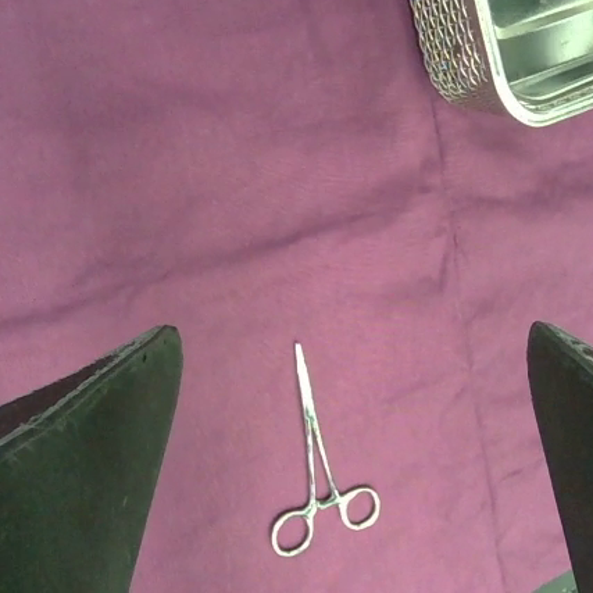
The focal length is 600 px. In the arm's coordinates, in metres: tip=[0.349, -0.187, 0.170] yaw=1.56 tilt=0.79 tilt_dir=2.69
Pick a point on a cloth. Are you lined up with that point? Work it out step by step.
Cloth: pixel (114, 135)
Going straight down, the gripper lands at: (227, 246)
Error right in the image ≈ -0.047 m
Error up in the image ≈ 0.053 m
Image right, in the arm's axes = (cos(yaw), sin(yaw)) = (cos(1.56), sin(1.56)) = (0.011, 1.000)
Image up, in the arm's axes = (-sin(yaw), cos(yaw)) = (-1.000, 0.011)
Move = error right * image right + error up * image up = -0.047 * (0.011, 1.000) + 0.053 * (-1.000, 0.011) = (-0.054, -0.046) m
New position = tip + move = (0.349, -0.187) + (-0.054, -0.046) = (0.295, -0.233) m
Distance to move = sqrt((-0.054)^2 + (-0.046)^2) = 0.071 m
Lined up (within 0.02 m)? 0.071 >= 0.02, so no
